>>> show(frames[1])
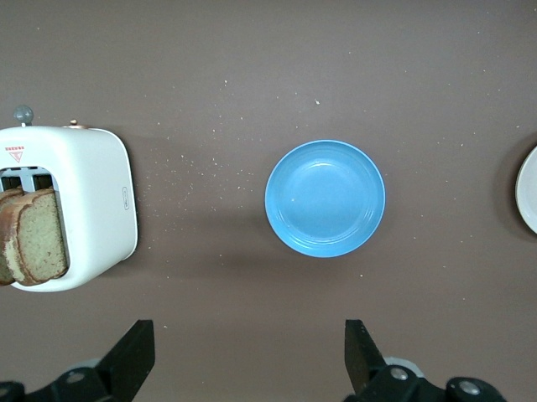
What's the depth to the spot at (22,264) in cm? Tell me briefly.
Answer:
35.6 centimeters or so.
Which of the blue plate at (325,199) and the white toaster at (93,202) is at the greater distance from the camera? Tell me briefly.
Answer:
The blue plate is further.
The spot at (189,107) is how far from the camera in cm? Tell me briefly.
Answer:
54.5 centimeters, roughly.
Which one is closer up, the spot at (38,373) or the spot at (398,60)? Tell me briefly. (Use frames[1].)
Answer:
The nearer one is the spot at (398,60).
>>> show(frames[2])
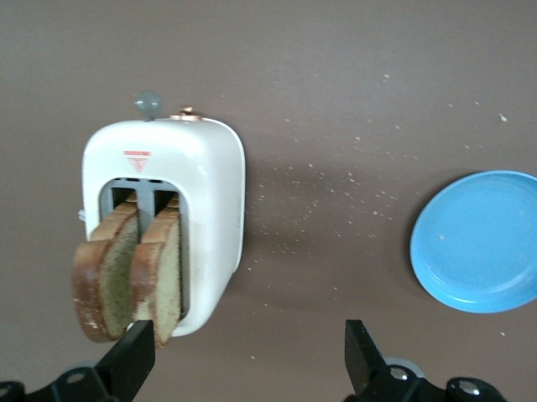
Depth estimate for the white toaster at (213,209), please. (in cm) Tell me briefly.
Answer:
Maybe 30.6 centimeters.
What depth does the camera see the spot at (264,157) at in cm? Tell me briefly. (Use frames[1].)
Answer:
The spot at (264,157) sits about 55.5 centimeters away.
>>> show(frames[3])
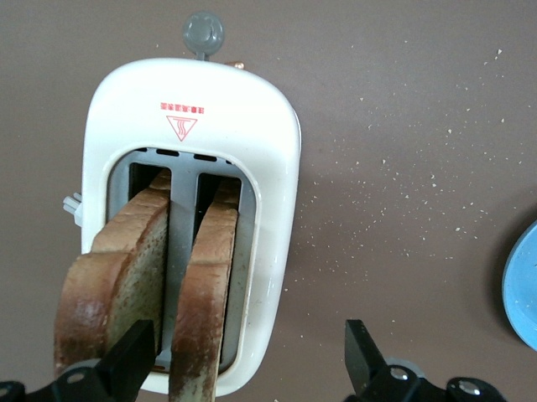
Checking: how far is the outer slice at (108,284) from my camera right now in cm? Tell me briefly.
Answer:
I'd estimate 13.0 centimeters.
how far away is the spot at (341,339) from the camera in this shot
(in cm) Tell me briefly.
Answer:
It's roughly 38.7 centimeters from the lens.
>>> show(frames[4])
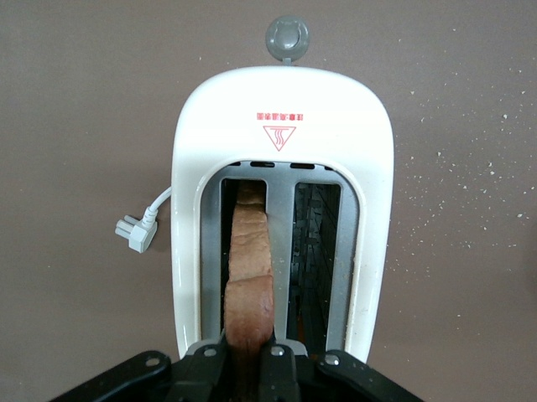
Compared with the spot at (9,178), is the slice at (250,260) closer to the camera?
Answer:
yes
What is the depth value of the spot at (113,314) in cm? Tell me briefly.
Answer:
38.5 centimeters from the camera.
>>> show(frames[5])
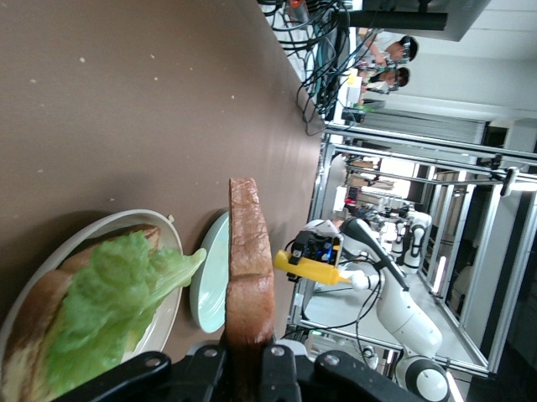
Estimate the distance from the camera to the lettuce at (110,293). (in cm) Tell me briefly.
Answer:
Depth: 22.9 centimeters.
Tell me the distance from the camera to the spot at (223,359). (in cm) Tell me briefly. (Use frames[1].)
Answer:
I'd estimate 62.4 centimeters.
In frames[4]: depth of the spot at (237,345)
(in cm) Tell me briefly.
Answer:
Estimated at 12.0 centimeters.
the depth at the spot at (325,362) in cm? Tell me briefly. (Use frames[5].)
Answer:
About 10.8 centimeters.
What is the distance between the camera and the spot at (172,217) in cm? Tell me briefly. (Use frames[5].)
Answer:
Roughly 38.3 centimeters.
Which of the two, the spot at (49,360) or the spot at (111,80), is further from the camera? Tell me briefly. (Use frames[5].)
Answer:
The spot at (111,80) is further.
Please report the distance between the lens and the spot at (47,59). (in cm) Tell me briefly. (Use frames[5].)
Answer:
It's about 20.2 centimeters away.
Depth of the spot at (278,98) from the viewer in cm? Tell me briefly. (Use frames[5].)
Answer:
69.2 centimeters, roughly.
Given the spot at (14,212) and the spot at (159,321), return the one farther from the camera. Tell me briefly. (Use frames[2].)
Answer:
The farther one is the spot at (14,212).
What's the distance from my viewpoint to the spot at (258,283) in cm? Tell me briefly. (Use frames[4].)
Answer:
12.9 centimeters from the camera.
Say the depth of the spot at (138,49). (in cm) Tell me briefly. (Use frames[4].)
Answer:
Roughly 31.6 centimeters.
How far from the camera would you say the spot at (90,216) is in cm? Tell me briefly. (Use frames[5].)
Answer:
Approximately 26.1 centimeters.
